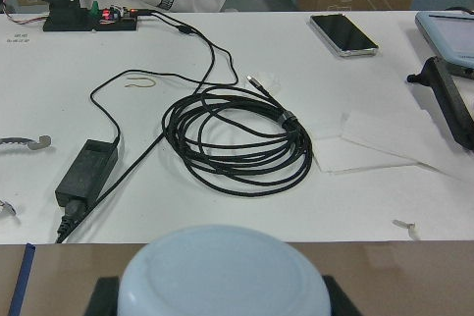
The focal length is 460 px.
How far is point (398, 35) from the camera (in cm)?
93.0
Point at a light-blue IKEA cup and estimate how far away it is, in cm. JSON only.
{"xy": [216, 296], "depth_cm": 11.5}
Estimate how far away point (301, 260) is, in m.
0.130
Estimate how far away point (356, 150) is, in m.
0.665
